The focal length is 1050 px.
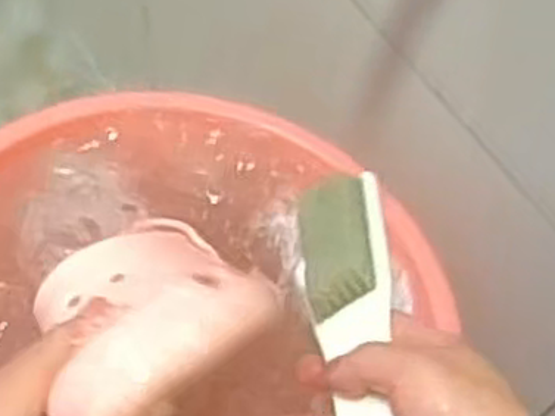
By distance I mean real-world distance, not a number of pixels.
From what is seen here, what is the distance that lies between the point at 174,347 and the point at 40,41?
0.78 m

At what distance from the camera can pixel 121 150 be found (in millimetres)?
697

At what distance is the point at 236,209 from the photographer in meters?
0.69

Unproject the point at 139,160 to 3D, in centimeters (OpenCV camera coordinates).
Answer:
(-9.2, -3.2, 69.8)

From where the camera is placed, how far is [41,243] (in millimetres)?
625

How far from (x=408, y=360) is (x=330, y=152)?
324 millimetres

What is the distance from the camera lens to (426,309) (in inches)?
25.58

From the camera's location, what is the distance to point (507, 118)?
0.61 meters

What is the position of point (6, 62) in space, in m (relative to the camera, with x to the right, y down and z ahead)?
(-0.289, -0.156, 1.112)

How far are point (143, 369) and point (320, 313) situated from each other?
4.03 inches

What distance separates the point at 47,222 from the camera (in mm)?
625

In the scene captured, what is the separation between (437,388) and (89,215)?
300mm

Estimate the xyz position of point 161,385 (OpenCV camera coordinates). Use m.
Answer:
(-0.045, 0.069, 0.402)

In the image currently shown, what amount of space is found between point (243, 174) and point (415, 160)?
0.562ft

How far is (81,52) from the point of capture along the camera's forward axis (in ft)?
3.61

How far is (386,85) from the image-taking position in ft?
2.26

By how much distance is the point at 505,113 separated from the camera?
60.7 centimetres
